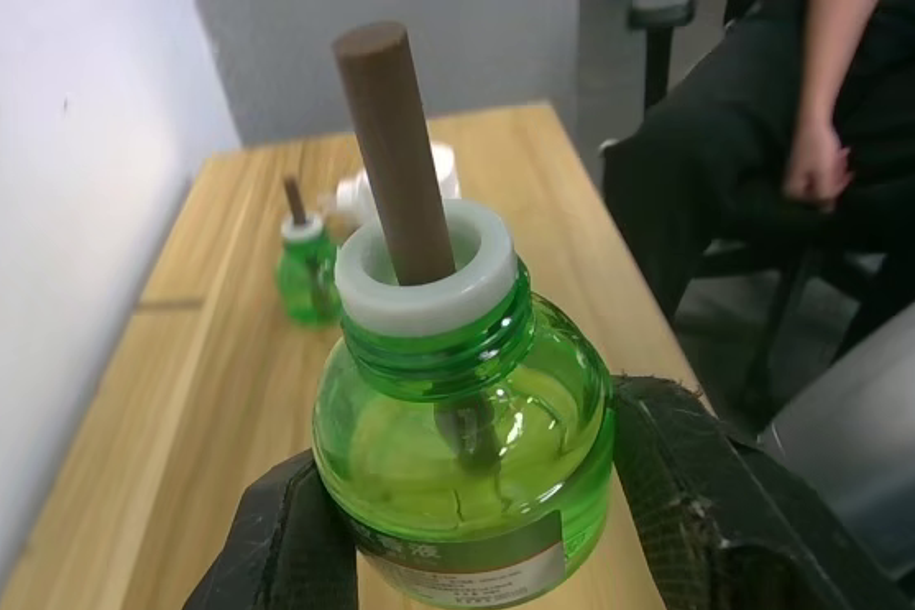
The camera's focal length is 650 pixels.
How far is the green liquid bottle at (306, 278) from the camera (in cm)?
35.5
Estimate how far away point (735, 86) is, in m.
0.844
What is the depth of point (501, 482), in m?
0.081
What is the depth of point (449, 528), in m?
0.082
